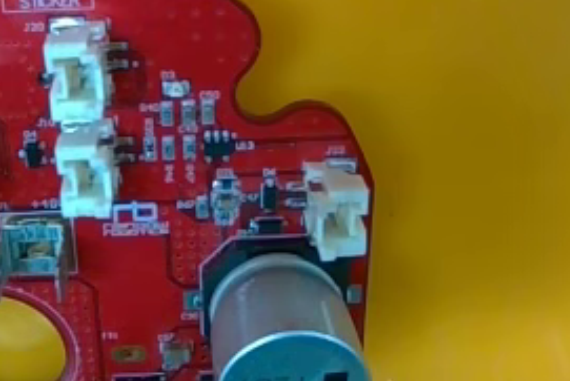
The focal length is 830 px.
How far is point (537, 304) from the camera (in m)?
0.109
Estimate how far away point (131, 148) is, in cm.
9.7
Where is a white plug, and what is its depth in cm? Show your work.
Pixel: (337, 213)
Edge pixels: (337, 169), (337, 257)
Apparent span = 257 − 169 = 88 px
Actual span ≈ 1.0 cm
Distance = focal length × actual span ÷ apparent span = 830 × 1.0 ÷ 88 = 9.4 cm
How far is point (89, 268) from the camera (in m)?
0.101
